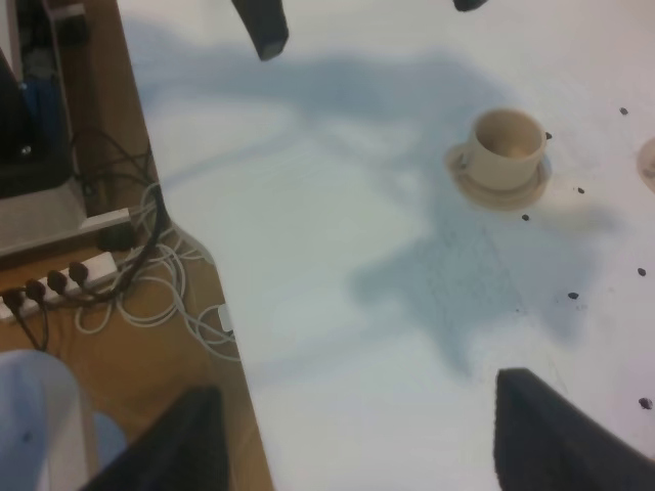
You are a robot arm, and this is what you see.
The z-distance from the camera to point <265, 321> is 431 mm.
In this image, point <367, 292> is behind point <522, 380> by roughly 333 mm.
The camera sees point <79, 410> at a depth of 551 mm.
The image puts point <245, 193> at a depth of 494 mm.
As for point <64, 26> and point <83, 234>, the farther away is point <64, 26>.
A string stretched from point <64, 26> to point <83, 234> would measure 671 mm.
